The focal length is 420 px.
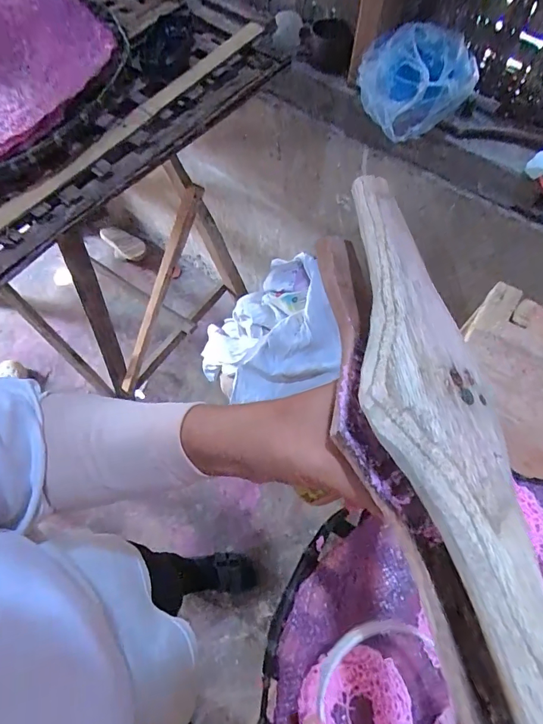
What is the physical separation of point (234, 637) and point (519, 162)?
4.142 ft

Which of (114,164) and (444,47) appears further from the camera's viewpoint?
(444,47)

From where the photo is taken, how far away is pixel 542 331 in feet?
1.514

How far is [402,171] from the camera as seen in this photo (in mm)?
798

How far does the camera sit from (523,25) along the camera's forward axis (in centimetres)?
65.9

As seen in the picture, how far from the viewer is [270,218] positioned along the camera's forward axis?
1.203 m

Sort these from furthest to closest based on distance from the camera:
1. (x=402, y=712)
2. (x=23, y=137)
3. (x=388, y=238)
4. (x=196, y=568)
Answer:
(x=196, y=568) → (x=23, y=137) → (x=402, y=712) → (x=388, y=238)

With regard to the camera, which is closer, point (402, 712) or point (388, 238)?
point (388, 238)

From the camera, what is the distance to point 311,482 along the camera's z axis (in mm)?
223

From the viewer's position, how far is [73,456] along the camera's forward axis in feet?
0.984

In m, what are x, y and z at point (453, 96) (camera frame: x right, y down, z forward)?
(0.292, -0.426, 0.681)

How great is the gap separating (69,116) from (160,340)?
0.909 m

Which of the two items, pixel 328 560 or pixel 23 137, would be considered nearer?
pixel 328 560

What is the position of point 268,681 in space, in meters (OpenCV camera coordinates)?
(-0.002, 0.240, 0.319)

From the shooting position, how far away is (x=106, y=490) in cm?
31.0

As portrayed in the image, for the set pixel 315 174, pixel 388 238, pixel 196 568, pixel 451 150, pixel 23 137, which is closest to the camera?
pixel 388 238

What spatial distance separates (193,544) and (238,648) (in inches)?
11.42

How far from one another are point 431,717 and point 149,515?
1.110 meters

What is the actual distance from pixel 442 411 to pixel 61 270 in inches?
68.24

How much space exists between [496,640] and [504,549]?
0.029m

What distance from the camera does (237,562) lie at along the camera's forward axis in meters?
1.178

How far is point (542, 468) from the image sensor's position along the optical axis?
39.5 centimetres

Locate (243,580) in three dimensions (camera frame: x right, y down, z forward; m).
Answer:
(-0.075, 0.594, 1.156)
